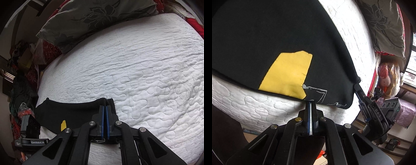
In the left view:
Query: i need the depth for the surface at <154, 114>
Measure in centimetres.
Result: 12 centimetres.
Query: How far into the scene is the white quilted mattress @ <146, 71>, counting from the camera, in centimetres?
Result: 15 centimetres.
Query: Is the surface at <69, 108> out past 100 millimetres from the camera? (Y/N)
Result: Y.
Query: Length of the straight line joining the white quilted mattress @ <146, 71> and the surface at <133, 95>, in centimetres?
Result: 6 centimetres.
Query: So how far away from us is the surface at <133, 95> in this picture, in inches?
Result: 6 inches.
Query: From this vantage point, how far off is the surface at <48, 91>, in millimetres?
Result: 383 millimetres.
